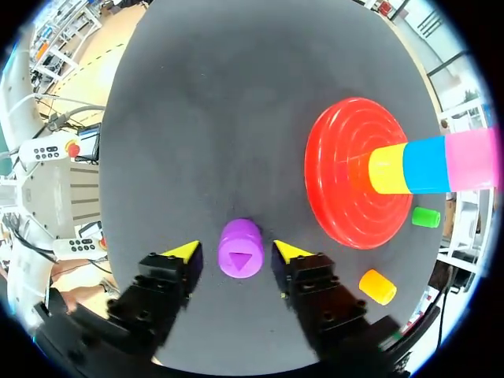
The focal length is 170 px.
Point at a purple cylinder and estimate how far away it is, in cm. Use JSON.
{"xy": [240, 249], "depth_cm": 9.5}
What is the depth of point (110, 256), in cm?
15.2
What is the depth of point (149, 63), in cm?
15.2
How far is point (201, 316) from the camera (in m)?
0.148
